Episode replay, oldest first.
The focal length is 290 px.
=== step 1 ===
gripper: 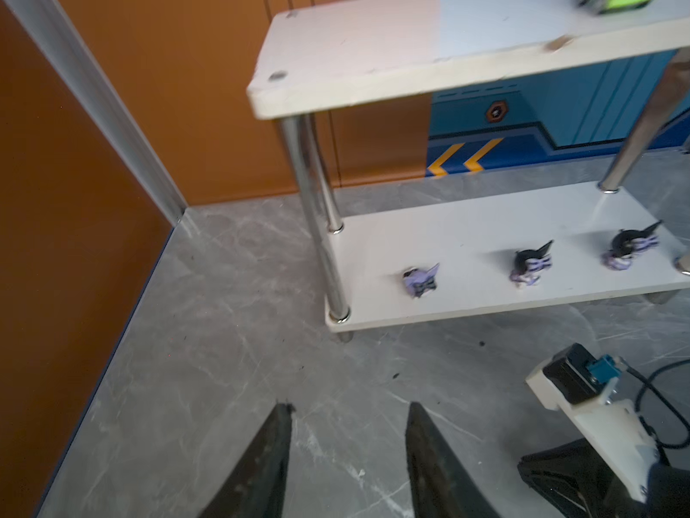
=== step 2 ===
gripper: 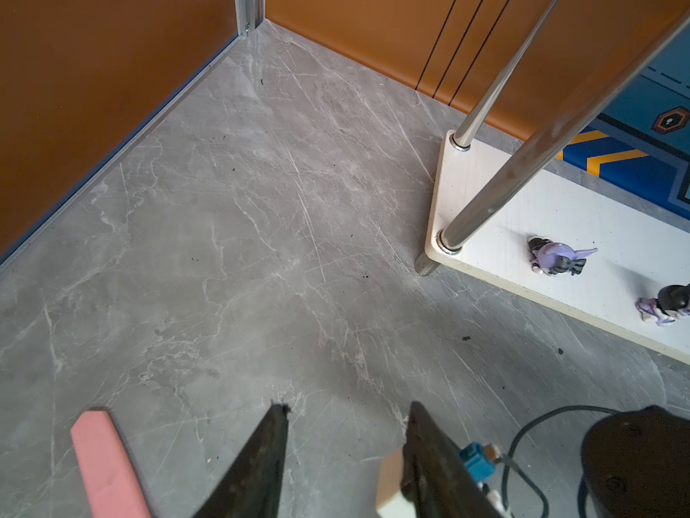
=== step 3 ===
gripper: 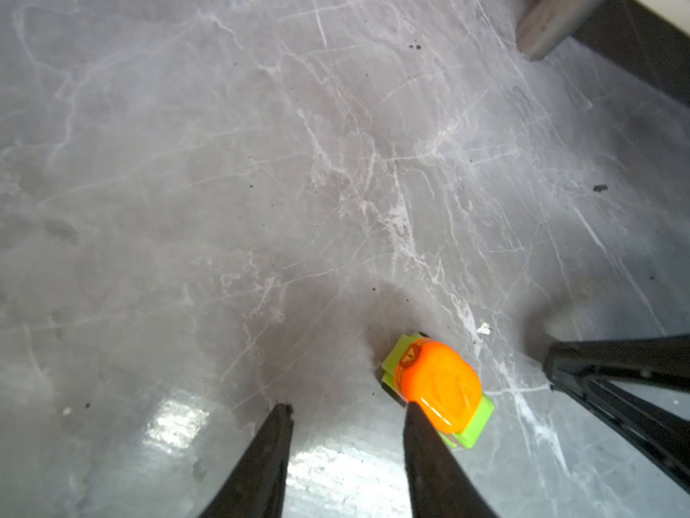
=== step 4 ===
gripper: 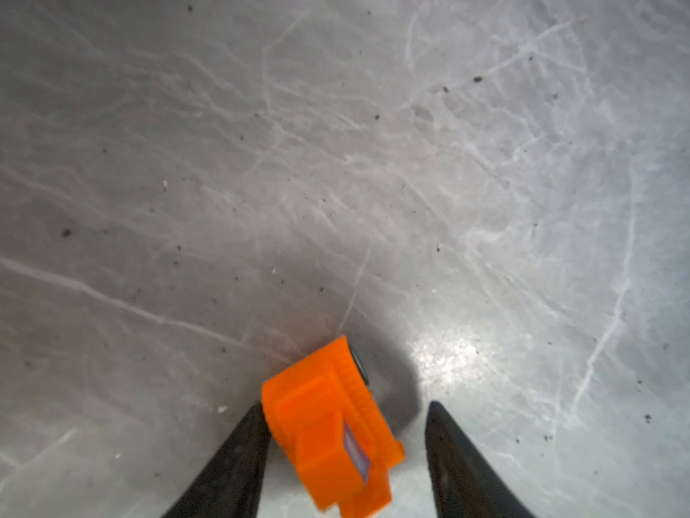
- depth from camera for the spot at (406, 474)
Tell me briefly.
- The spot at (406, 474) sits 10.6 centimeters from the camera.
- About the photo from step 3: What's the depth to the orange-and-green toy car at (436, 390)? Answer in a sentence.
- The orange-and-green toy car at (436, 390) sits 10.5 centimeters from the camera.
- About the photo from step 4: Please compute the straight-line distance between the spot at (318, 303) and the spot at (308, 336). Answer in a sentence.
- As the crow flies, the spot at (318, 303) to the spot at (308, 336) is 1.1 centimeters.
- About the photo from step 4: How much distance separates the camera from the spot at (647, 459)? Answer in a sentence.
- The photo places the spot at (647, 459) at a depth of 11.4 centimeters.
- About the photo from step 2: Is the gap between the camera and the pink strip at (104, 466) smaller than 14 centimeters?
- no
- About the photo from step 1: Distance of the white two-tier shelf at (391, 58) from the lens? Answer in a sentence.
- The distance from the camera to the white two-tier shelf at (391, 58) comes out to 18.1 centimeters.
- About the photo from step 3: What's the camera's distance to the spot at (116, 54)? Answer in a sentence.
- From the lens, the spot at (116, 54) is about 12.5 centimeters away.
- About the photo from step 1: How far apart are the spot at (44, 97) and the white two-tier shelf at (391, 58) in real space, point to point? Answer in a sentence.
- The distance from the spot at (44, 97) to the white two-tier shelf at (391, 58) is 58.1 centimeters.
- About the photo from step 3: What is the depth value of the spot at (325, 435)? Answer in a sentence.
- The spot at (325, 435) has a depth from the camera of 13.0 centimeters.
